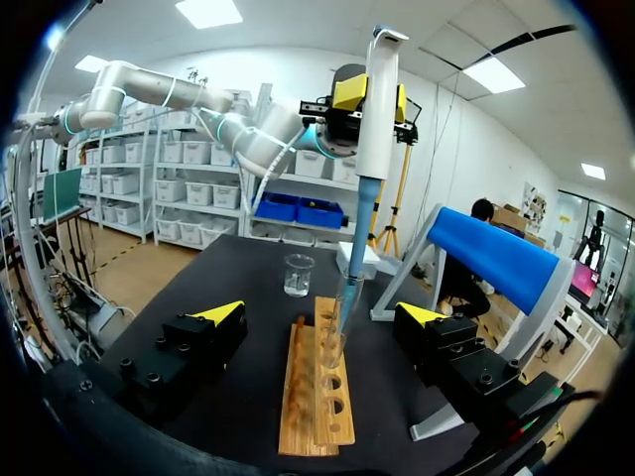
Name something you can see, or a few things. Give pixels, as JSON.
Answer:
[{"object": "rack", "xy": [313, 402]}]

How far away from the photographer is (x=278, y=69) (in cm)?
191.1

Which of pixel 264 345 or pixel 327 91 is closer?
pixel 264 345

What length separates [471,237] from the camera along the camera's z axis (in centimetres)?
24.9

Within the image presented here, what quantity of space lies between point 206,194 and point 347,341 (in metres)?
2.00

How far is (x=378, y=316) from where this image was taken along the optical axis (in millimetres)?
416

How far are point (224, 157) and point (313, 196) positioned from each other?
1098 millimetres

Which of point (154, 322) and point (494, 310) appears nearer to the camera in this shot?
point (154, 322)

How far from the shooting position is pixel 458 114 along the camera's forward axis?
2125 mm

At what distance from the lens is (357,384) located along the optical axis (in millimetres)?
255

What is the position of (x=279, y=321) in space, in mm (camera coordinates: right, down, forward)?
(-83, 172, 374)

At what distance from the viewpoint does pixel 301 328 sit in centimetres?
28.2

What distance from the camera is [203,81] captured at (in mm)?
1860

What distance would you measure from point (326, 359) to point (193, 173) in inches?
104.28

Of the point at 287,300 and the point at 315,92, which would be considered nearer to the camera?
the point at 287,300

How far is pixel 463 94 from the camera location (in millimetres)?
1949

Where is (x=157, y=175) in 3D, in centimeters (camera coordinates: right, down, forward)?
(-184.9, -64.7, 174.9)

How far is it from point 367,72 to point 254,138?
0.28 m
